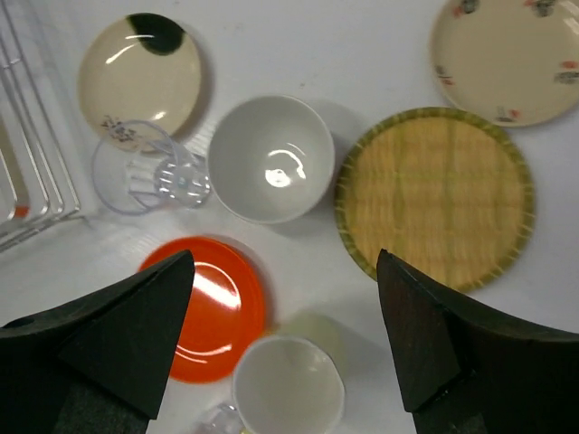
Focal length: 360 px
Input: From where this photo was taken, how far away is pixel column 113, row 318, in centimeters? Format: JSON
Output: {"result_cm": 8.4}
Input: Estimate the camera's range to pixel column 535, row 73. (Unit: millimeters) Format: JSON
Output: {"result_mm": 333}
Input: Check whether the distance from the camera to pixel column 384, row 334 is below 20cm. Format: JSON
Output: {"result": false}
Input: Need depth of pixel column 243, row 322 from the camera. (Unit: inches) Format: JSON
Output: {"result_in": 14.3}
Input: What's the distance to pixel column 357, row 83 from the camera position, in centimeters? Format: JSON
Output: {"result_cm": 36.5}
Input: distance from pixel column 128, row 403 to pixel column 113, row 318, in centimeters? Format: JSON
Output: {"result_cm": 2.6}
